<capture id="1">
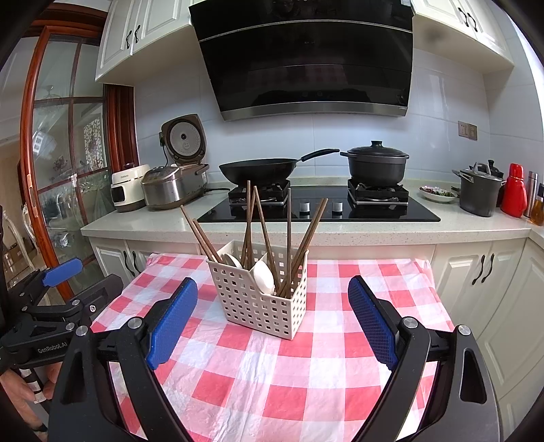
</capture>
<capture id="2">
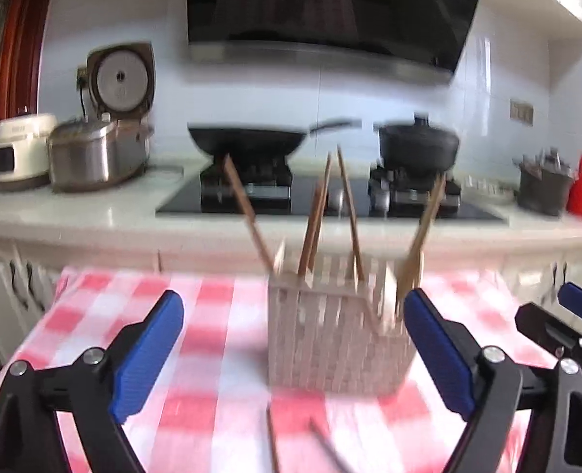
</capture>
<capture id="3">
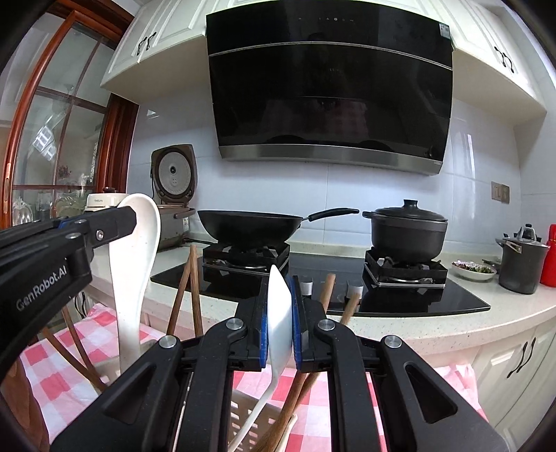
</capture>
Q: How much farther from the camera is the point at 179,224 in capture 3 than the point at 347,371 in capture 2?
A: 19.5 inches.
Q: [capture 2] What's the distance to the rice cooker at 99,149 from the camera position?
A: About 24.1 inches.
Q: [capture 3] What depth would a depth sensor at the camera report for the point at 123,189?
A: About 41.1 inches.
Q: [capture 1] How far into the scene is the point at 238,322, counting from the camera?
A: About 14.5 inches.
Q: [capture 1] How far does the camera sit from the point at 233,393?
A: About 9.2 inches.
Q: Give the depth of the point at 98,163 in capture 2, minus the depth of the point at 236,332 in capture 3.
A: 21.6 inches.
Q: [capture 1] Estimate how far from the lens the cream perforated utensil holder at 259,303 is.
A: About 12.5 inches.
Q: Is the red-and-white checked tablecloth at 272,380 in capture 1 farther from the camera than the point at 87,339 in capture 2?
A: No.
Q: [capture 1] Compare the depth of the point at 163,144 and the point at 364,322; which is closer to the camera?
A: The point at 364,322.
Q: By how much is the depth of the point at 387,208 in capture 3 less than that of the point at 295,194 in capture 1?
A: 13.3 inches.
